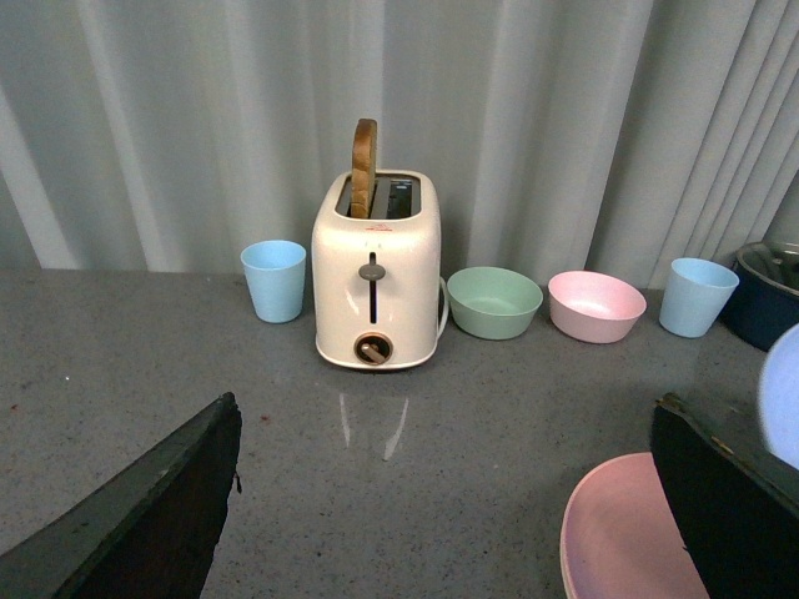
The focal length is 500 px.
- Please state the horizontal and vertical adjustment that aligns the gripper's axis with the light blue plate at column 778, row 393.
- 9.6 in to the right, 5.7 in down
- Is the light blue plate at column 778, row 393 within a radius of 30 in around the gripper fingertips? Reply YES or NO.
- YES
